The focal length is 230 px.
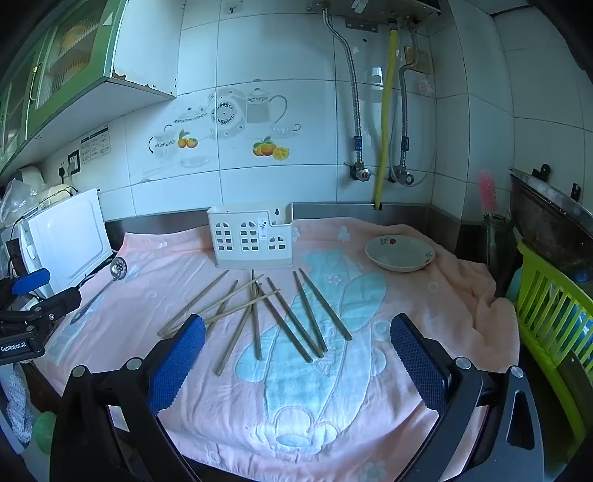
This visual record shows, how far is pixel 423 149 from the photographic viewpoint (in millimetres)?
568

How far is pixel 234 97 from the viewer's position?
498 millimetres

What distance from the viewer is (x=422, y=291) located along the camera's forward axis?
41.4 cm

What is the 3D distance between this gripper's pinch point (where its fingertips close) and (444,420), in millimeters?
99

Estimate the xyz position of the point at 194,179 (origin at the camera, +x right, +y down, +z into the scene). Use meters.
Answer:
(-0.295, -0.212, 0.595)

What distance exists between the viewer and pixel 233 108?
513 mm

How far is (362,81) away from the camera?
484 mm

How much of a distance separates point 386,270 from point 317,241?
219 mm

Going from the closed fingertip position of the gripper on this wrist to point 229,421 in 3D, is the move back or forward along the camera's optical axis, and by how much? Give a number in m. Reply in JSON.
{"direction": "forward", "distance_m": 0.080}

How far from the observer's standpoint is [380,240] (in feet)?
1.977

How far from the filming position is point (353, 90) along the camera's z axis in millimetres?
464

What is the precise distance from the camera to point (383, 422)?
0.203 metres

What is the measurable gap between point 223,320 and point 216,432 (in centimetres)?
20.4

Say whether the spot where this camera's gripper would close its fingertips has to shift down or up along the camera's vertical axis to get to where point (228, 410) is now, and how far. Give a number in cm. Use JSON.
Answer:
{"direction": "down", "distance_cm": 15.7}

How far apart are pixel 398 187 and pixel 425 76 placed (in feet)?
1.226

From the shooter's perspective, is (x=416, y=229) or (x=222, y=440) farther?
(x=416, y=229)

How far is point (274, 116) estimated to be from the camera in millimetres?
530

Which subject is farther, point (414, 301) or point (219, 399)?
point (414, 301)

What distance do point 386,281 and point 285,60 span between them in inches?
24.64

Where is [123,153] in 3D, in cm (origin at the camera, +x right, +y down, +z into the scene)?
(-56.2, -32.1, 53.1)

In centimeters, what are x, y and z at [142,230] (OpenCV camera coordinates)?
(-50.5, -7.2, 62.8)

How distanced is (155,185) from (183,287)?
0.367 metres

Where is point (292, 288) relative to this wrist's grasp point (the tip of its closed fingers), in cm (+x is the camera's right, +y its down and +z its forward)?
(-0.7, 3.7, 33.3)

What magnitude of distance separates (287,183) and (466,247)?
0.528m

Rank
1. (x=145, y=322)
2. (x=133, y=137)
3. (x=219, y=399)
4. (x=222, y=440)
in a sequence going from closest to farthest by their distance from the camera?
(x=222, y=440) < (x=219, y=399) < (x=145, y=322) < (x=133, y=137)

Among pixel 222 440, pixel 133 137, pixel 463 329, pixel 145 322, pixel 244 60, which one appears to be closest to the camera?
pixel 222 440

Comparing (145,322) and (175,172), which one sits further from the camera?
(175,172)
